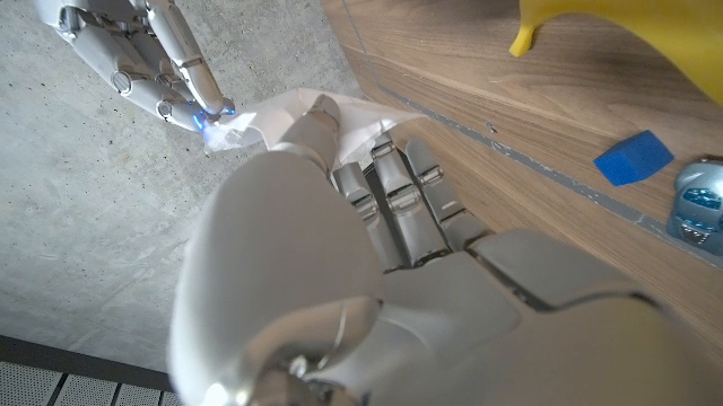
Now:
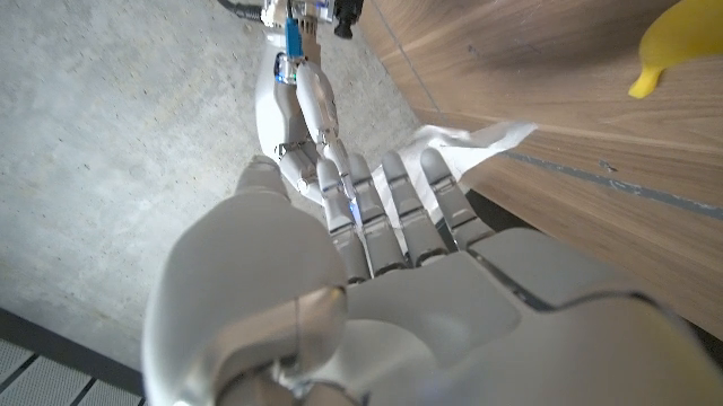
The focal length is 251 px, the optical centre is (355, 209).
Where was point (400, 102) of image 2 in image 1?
[329, 35]
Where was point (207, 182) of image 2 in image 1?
[66, 93]
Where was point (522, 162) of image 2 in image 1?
[432, 119]
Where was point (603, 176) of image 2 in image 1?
[487, 137]
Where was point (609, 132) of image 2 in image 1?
[494, 93]
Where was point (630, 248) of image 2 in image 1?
[499, 204]
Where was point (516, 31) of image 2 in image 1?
out of view
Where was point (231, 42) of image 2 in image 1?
out of view
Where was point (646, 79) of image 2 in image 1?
[522, 37]
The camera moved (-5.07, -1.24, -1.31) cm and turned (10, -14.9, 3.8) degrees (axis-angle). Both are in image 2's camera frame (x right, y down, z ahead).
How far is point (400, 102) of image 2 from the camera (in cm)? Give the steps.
Same point in image 1: (329, 35)
Lens distortion: small, but non-square pixels can throw off triangulation
Depth by eye ≈ 87.6 cm
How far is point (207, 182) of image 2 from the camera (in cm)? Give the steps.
Same point in image 1: (66, 93)
Lens distortion: small, but non-square pixels can throw off triangulation
Depth by eye ≈ 87.9 cm
